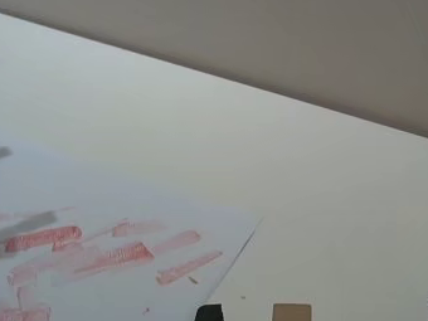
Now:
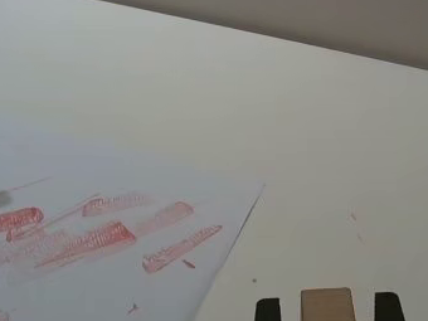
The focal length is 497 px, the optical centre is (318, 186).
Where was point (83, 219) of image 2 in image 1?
[112, 238]
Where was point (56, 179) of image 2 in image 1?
[93, 204]
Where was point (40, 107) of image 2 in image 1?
[84, 144]
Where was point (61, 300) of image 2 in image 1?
[91, 300]
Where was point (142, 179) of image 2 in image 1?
[162, 209]
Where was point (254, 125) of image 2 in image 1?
[257, 171]
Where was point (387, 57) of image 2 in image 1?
[376, 119]
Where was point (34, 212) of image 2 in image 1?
[74, 229]
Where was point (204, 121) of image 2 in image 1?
[216, 165]
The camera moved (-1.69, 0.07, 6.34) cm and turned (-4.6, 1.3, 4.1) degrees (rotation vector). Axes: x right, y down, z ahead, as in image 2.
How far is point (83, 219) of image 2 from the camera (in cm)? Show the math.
Same point in image 1: (112, 238)
Lens distortion: small
With the camera's turn undone = (112, 238) rotated by (4.6, -1.3, -4.1) degrees = (103, 213)
Disparity in x = 103 - 83 = 20 px
Pixels from centre = 103 - 318 = -215 px
Depth = (focal length × move right - pixels from centre × move ahead) / disparity = (497 × (-1.69) - (-215) × 6.34) / 20 = (-839.93 - (-1363.1)) / 20 = 523.17 / 20 = 26.2 cm
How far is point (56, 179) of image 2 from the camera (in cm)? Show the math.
Same point in image 1: (93, 204)
Lens distortion: small
With the camera's turn undone = (93, 204) rotated by (4.6, -1.3, -4.1) degrees = (80, 181)
Disparity in x = 80 - 56 = 24 px
Pixels from centre = 80 - 318 = -238 px
Depth = (focal length × move right - pixels from centre × move ahead) / disparity = (497 × (-1.69) - (-238) × 6.34) / 24 = (-839.93 - (-1508.92)) / 24 = 668.99 / 24 = 27.9 cm
